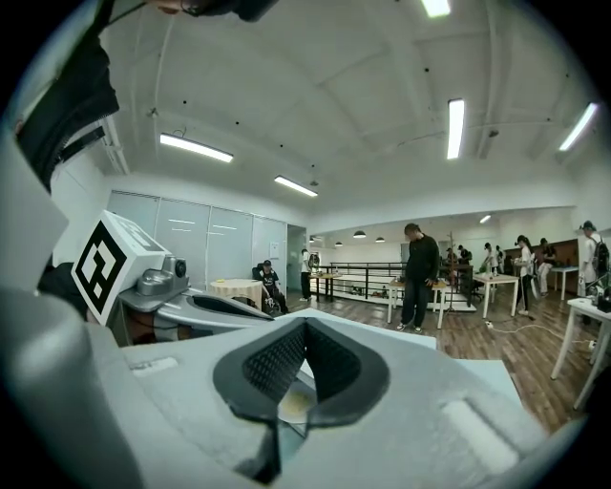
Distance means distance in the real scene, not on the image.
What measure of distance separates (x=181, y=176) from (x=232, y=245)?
1.841 meters

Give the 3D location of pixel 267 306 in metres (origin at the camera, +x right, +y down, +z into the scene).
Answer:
(-0.733, 1.116, 2.475)

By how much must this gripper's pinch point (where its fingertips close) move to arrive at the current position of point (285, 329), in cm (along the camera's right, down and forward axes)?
(-0.7, 0.0, -2.3)

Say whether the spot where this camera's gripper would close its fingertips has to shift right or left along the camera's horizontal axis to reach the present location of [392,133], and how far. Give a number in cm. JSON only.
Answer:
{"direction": "right", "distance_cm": 152.4}

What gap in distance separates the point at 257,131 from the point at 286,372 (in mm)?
3029

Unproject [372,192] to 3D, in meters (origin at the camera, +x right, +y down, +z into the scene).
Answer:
(1.632, -1.329, 3.307)

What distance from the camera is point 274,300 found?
102.43 inches

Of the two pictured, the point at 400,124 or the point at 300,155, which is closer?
the point at 400,124

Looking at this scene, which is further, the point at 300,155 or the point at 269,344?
the point at 300,155

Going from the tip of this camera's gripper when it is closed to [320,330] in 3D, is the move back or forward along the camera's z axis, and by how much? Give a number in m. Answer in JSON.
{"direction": "back", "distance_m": 0.025}

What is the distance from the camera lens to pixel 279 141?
92.99 inches

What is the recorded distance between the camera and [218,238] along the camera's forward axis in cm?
269.5

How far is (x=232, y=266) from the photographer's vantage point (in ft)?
9.394

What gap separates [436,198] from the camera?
2.372 m

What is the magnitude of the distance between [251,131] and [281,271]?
10.446 ft

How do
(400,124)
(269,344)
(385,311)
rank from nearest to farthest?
(269,344) → (400,124) → (385,311)

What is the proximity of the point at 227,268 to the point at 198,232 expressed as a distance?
95.3 centimetres

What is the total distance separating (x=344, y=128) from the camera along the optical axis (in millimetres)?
2044

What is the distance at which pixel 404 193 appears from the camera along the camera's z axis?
9.262 feet

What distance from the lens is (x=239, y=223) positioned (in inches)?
119.38

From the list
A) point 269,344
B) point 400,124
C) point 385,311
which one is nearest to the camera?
point 269,344

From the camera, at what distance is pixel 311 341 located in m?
0.089

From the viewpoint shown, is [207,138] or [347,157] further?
[347,157]

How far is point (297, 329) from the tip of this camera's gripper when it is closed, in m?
0.019

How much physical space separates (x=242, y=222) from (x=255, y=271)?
1161 mm

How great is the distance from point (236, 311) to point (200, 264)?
10.036 ft

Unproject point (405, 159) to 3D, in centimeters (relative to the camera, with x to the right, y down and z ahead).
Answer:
(209.2, -183.4, 246.9)
